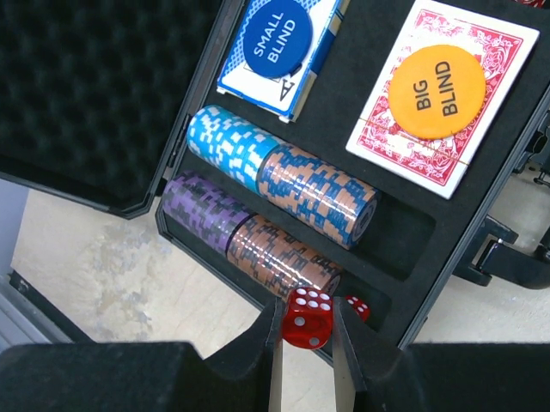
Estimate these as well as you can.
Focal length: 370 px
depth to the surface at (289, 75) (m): 0.232
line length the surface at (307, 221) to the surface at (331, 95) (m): 0.078
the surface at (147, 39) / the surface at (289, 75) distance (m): 0.121
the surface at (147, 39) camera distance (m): 0.284
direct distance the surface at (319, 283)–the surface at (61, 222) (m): 0.369
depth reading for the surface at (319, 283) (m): 0.214
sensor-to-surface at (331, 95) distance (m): 0.225
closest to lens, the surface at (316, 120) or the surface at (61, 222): surface at (316, 120)
